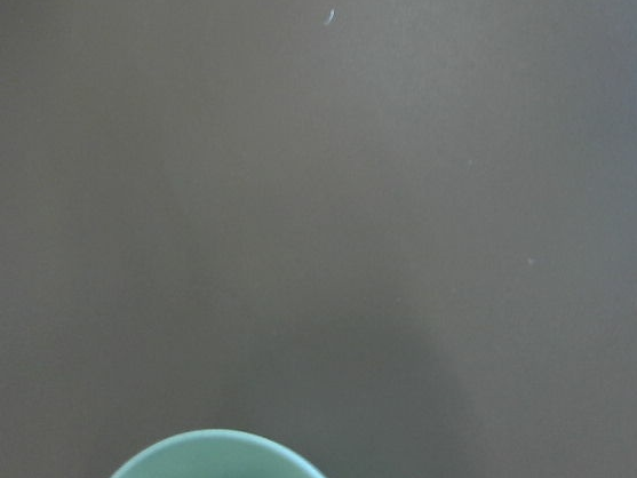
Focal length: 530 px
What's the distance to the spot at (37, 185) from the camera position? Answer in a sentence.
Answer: The distance from the camera to the spot at (37, 185) is 32.7 centimetres.
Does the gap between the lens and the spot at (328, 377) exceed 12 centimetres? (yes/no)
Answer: yes
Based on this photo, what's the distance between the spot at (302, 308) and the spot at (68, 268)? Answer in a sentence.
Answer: Going straight from the spot at (302, 308) to the spot at (68, 268) covers 14.4 centimetres.
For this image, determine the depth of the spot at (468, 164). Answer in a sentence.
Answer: The distance between the camera and the spot at (468, 164) comes out to 28.6 centimetres.
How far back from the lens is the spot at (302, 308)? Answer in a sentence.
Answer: Seen from the camera, the spot at (302, 308) lies at a depth of 28.3 centimetres.
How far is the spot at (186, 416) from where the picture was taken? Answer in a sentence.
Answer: The spot at (186, 416) has a depth from the camera of 28.1 centimetres.
